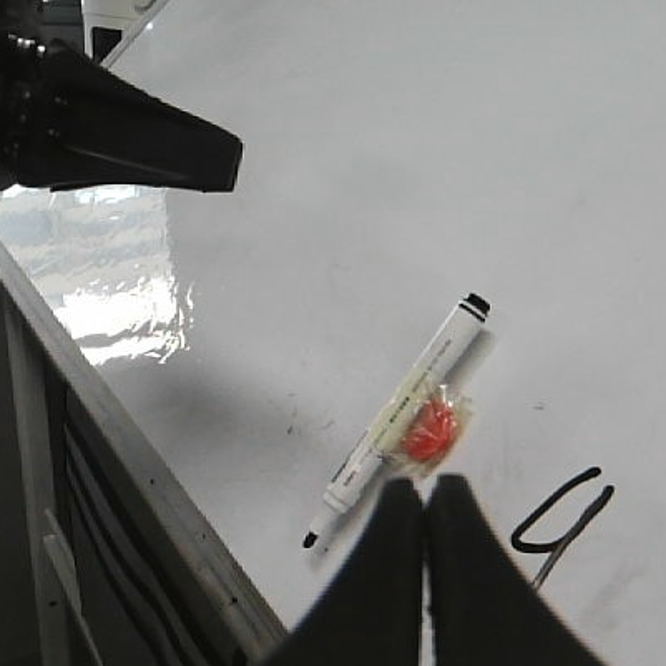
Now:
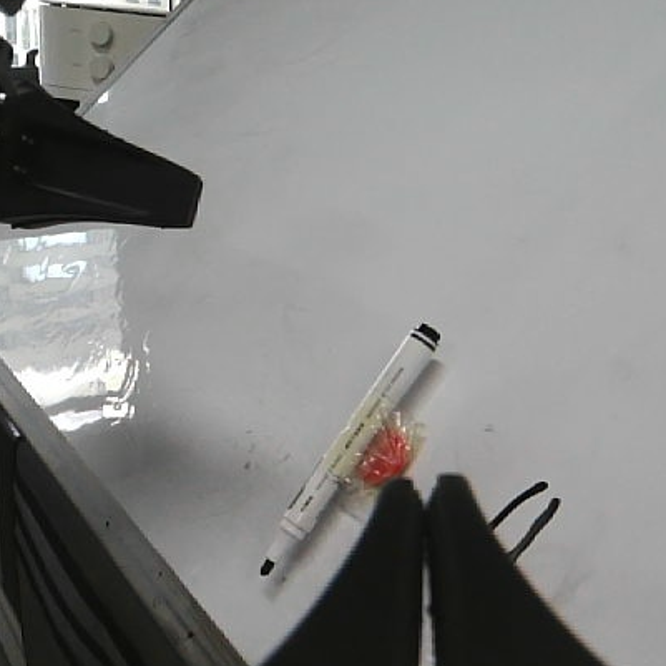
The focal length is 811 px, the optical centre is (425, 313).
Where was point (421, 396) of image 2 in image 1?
[469, 367]
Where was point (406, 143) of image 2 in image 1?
[456, 91]
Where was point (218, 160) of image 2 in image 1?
[261, 103]
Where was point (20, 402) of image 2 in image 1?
[67, 352]
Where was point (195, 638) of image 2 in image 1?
[237, 604]
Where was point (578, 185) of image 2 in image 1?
[643, 144]
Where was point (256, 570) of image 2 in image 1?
[299, 542]
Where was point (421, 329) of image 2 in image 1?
[469, 299]
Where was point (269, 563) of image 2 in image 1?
[312, 536]
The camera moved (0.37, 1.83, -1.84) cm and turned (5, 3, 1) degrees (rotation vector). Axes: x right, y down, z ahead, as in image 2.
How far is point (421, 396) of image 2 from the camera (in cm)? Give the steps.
In image 1: (469, 367)
Lens distortion: small
Corrected for the turn = (469, 367) rotated by (-5, -3, -1) degrees = (428, 438)
Disparity in y = 438 − 396 = 42 px
Pixels from centre = 438 − 313 = 125 px
Depth = (focal length × move down − pixels from centre × move ahead) ÷ disparity = (811 × 1.83 − 125 × (-1.84)) ÷ 42 = (1484.13 − (-230)) ÷ 42 = 1714.13 ÷ 42 = 40.8 cm
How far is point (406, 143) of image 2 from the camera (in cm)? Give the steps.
In image 1: (456, 91)
Lens distortion: small
Corrected for the turn = (456, 91) rotated by (-5, -3, -1) degrees = (410, 165)
Disparity in y = 165 − 143 = 22 px
Pixels from centre = 165 − 313 = -148 px
Depth = (focal length × move down − pixels from centre × move ahead) ÷ disparity = (811 × 1.83 − (-148) × (-1.84)) ÷ 22 = (1484.13 − 272.32) ÷ 22 = 1211.81 ÷ 22 = 55.1 cm
